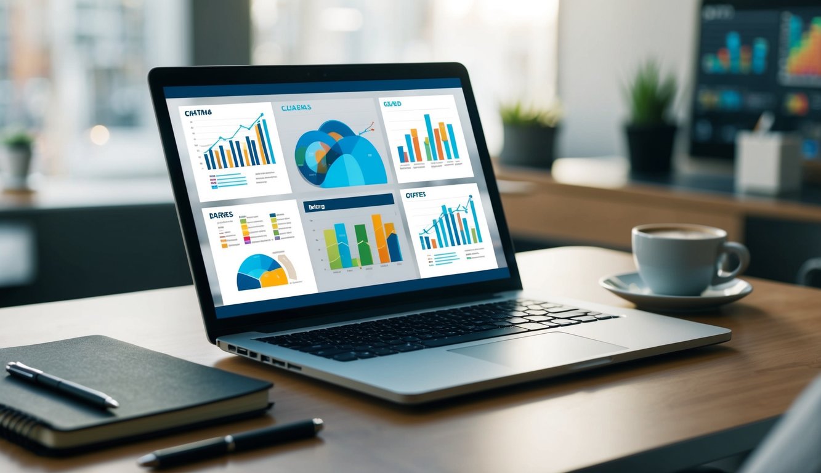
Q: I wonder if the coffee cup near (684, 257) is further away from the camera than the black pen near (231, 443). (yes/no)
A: yes
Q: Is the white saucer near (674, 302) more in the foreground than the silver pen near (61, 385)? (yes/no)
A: no
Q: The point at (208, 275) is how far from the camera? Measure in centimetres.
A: 106.6
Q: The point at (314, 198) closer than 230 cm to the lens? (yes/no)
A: yes
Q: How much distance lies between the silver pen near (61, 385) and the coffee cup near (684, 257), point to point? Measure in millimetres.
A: 564
